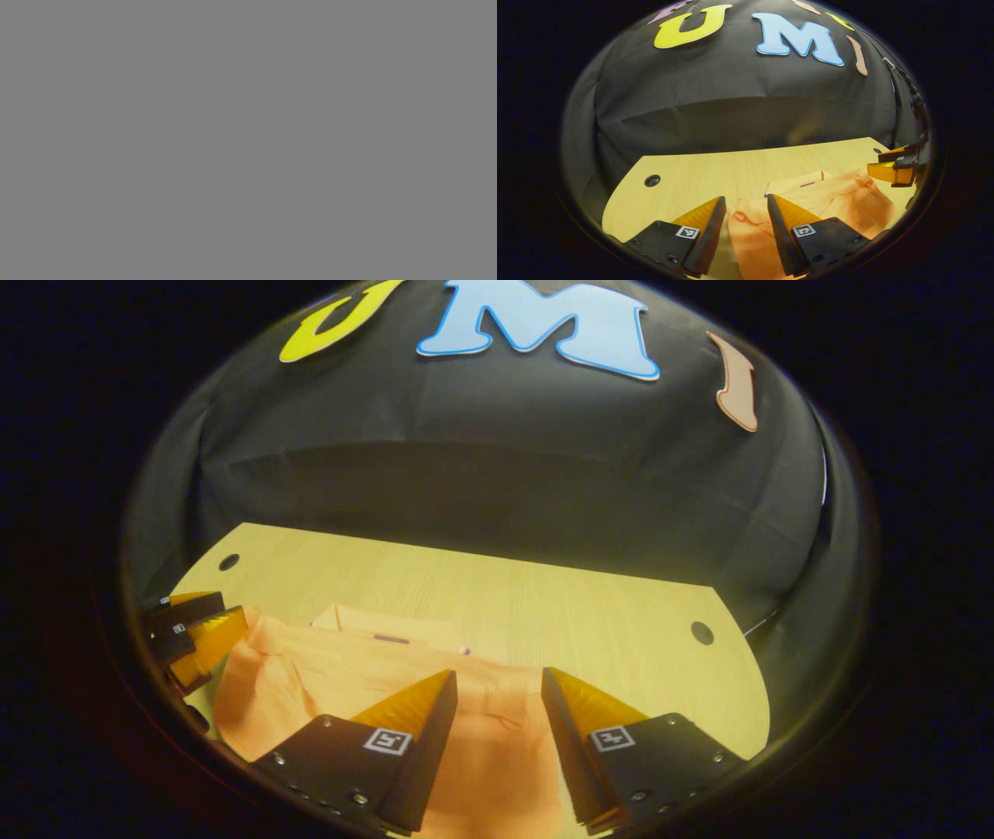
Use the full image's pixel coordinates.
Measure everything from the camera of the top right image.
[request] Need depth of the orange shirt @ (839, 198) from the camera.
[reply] 17.6 cm or so.
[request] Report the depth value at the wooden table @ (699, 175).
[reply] 29.4 cm from the camera.
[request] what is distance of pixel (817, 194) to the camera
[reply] Pixel (817, 194) sits about 20.0 cm away.
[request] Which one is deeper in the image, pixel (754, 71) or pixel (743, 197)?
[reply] I think pixel (754, 71).
